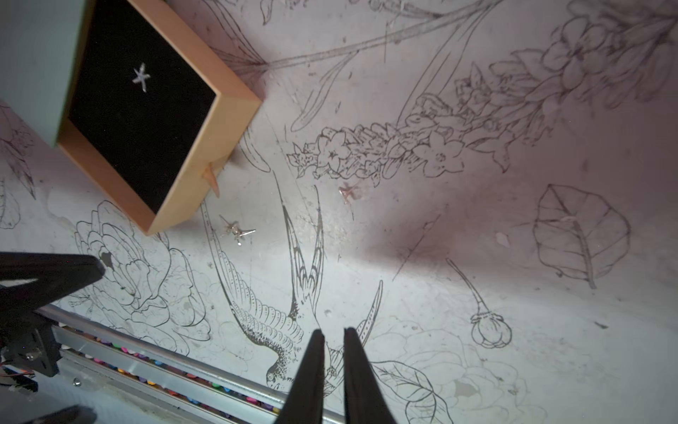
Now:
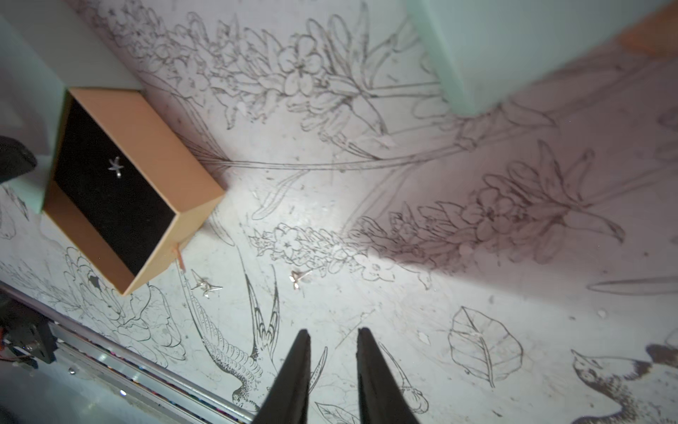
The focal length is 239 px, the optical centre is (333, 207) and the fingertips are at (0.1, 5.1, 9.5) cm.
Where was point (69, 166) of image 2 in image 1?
[87, 94]
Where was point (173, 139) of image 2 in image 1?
[204, 46]
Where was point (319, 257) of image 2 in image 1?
[371, 161]
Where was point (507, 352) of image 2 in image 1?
[609, 234]
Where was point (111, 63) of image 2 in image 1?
out of view
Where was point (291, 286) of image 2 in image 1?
[337, 207]
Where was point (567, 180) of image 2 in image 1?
out of view
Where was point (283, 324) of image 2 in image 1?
[328, 261]
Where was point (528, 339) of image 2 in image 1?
[636, 209]
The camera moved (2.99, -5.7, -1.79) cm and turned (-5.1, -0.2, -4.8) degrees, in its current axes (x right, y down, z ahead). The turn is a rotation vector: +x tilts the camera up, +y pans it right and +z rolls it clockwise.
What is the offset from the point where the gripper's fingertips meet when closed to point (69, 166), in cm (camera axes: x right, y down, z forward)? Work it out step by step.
Same point in image 1: (87, 94)
Lens distortion: small
Without the rotation = (87, 94) rotated by (5.1, 0.2, 4.8) degrees = (88, 46)
Shift in y = 46 − 166 = -120 px
Pixels from centre = 46 − 207 = -161 px
Depth = (focal length × move down − pixels from centre × move ahead) ÷ shift = (239 × (-5.7) − (-161) × (-1.79)) ÷ (-120) = (-1362.3 − 288.19) ÷ (-120) = -1650.49 ÷ (-120) = 13.8 cm
Right of the camera ≈ -15.3 cm
Down from the camera ≈ -2.2 cm
Offset = (right, down, depth) − fingertips = (-15.3, -2.2, 13.8) − (0.1, 5.1, 9.5) = (-15.4, -7.3, 4.3) cm
Is that point where the fingertips would close? no
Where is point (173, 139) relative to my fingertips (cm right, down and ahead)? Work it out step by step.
Same point in image 1: (204, 46)
Lens distortion: small
Without the rotation = (204, 46) rotated by (5.1, 0.2, 4.8) degrees = (212, 2)
Shift in y = 2 − 139 = -137 px
Pixels from centre = 2 − 207 = -205 px
Depth = (focal length × move down − pixels from centre × move ahead) ÷ shift = (239 × (-5.7) − (-205) × (-1.79)) ÷ (-137) = (-1362.3 − 366.95) ÷ (-137) = -1729.25 ÷ (-137) = 12.6 cm
Right of the camera ≈ -8.4 cm
Down from the camera ≈ -3.4 cm
Offset = (right, down, depth) − fingertips = (-8.4, -3.4, 12.6) − (0.1, 5.1, 9.5) = (-8.5, -8.5, 3.1) cm
Is that point where the fingertips would close? no
